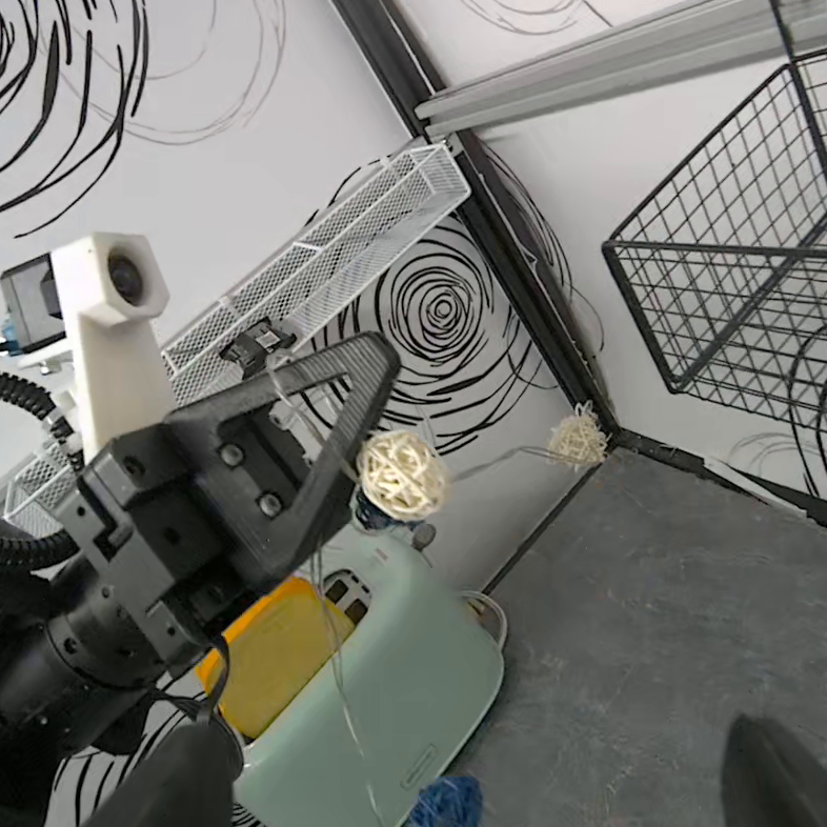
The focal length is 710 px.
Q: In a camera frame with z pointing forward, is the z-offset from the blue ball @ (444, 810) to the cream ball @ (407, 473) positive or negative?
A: Negative.
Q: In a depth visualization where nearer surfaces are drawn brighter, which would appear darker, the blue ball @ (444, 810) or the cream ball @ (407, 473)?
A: The blue ball.
